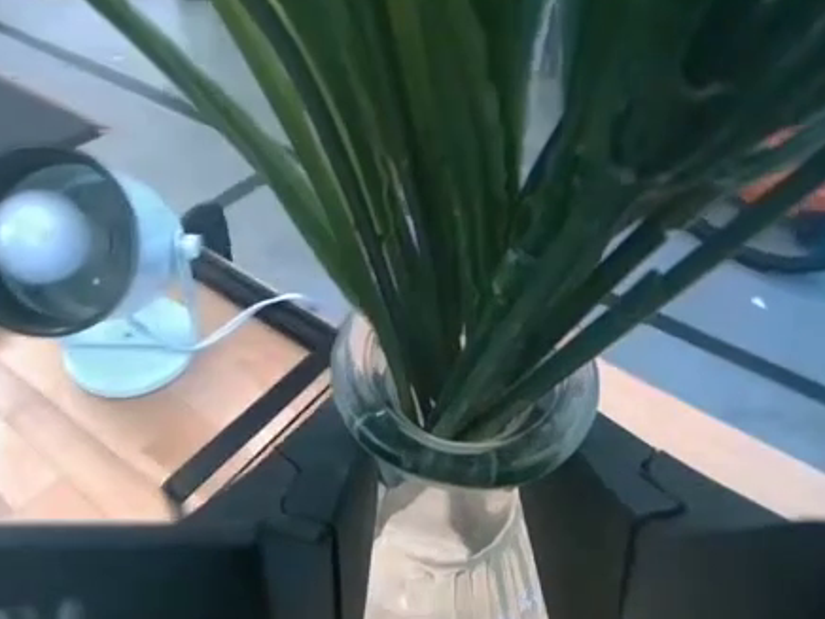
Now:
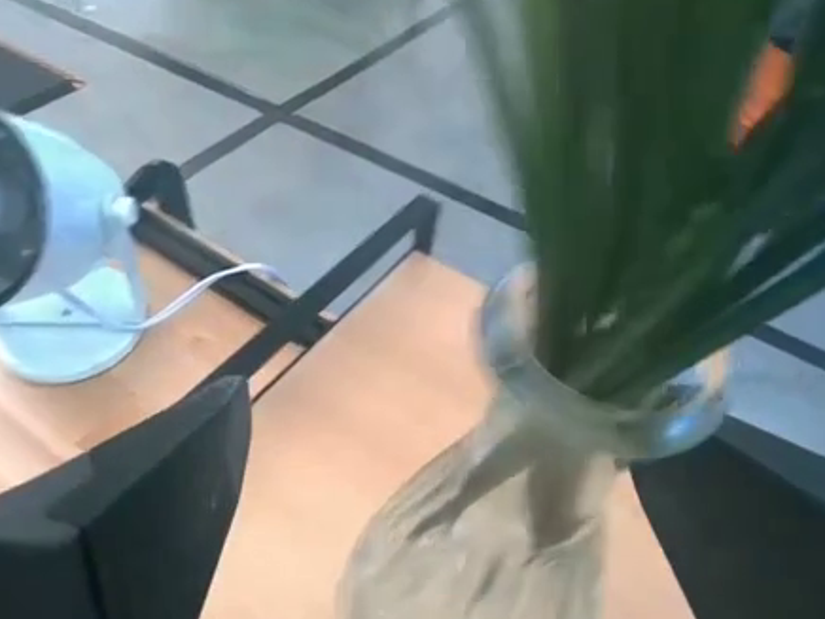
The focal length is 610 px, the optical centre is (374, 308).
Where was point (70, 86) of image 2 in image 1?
[95, 131]
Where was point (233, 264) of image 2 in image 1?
[274, 294]
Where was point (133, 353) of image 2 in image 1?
[187, 371]
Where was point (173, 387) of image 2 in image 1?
[227, 402]
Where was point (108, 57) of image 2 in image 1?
[132, 105]
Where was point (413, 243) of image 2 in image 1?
hidden
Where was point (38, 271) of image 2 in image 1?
[127, 294]
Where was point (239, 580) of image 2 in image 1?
hidden
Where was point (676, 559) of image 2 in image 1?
on the gripper
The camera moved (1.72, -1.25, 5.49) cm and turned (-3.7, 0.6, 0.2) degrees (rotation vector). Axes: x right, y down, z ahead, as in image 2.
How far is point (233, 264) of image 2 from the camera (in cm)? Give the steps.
Same point in image 1: (274, 294)
Lens distortion: small
With the camera's turn undone = (274, 294) rotated by (3.7, -0.6, -0.2) degrees = (267, 255)
Parallax in x = 267 − 233 = 34 px
Pixels from centre = 267 − 374 = -107 px
Depth = (focal length × move right − pixels from centre × move ahead) / parallax = (610 × 1.72 − (-107) × 5.49) / 34 = (1049.2 − (-587.43)) / 34 = 1636.63 / 34 = 48.1 cm
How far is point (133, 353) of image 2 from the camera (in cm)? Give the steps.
Same point in image 1: (187, 371)
Lens distortion: small
With the camera's turn undone = (187, 371) rotated by (3.7, -0.6, -0.2) degrees = (181, 332)
Parallax in x = 181 − 133 = 48 px
Pixels from centre = 181 − 374 = -193 px
Depth = (focal length × move right − pixels from centre × move ahead) / parallax = (610 × 1.72 − (-193) × 5.49) / 48 = (1049.2 − (-1059.57)) / 48 = 2108.77 / 48 = 43.9 cm
